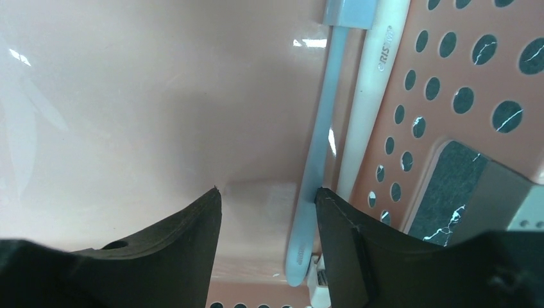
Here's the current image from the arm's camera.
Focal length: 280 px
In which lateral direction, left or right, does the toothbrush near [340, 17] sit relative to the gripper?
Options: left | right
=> right
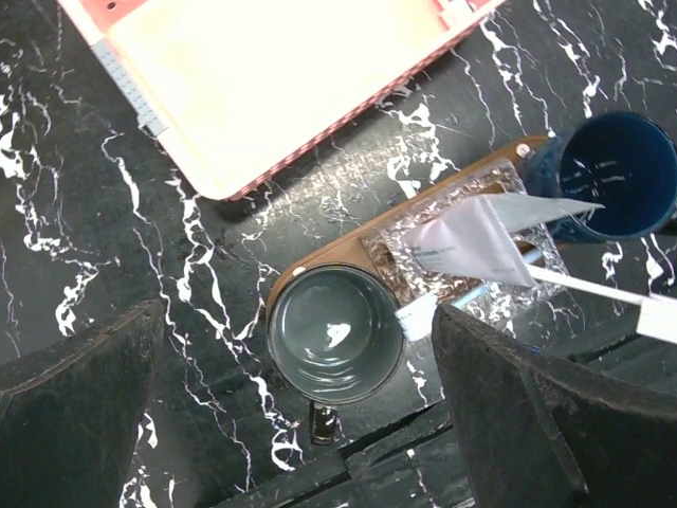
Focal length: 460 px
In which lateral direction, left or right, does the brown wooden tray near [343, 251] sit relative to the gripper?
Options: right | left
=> right
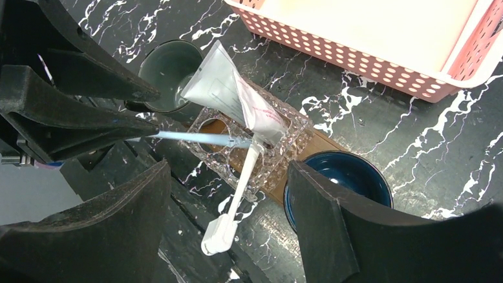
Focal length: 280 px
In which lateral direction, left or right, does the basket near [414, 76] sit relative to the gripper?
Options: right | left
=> right
